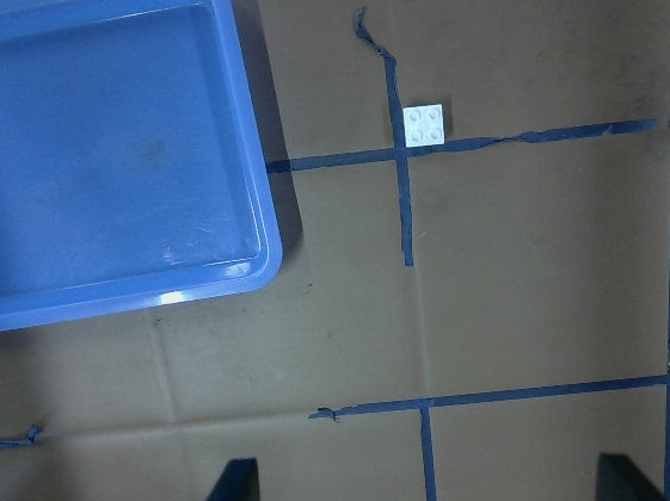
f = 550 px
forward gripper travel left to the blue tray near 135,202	34.1 cm.
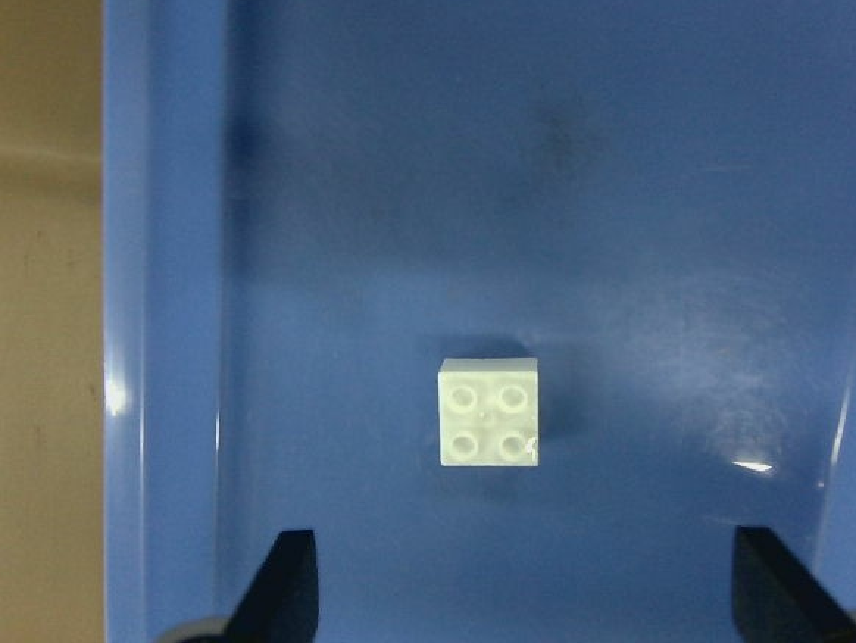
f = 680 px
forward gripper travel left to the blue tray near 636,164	10.8 cm.
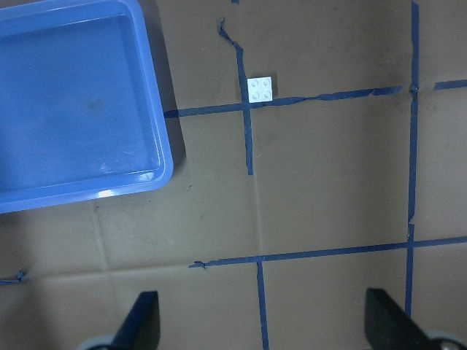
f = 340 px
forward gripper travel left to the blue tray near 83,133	34.1 cm.
